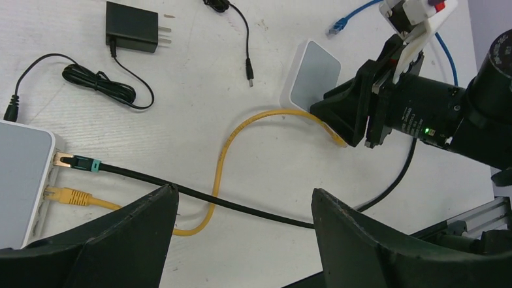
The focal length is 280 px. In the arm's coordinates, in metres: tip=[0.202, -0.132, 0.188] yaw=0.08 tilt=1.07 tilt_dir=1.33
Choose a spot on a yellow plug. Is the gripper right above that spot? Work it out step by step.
Yellow plug: pixel (64, 195)
Going straight down, the gripper lands at: (167, 189)
Gap right in the picture ≈ -0.093 m
Gap up in the picture ≈ -0.006 m
Picture right, in the arm's axes = (cos(yaw), sin(yaw)) = (cos(0.08), sin(0.08)) = (0.997, 0.080)
Picture up, in the arm's axes = (-sin(yaw), cos(yaw)) = (-0.080, 0.997)
Move = gap right × picture right + gap up × picture up = -0.093 × (0.997, 0.080) + (-0.006) × (-0.080, 0.997) = (-0.092, -0.013) m
Target = tip + move = (0.202, -0.132) + (-0.092, -0.013) = (0.110, -0.145) m
Distance to move = √((-0.092)² + (-0.013)²) = 0.093 m
Lined up (within 0.02 m)? 0.093 ≥ 0.02, so no
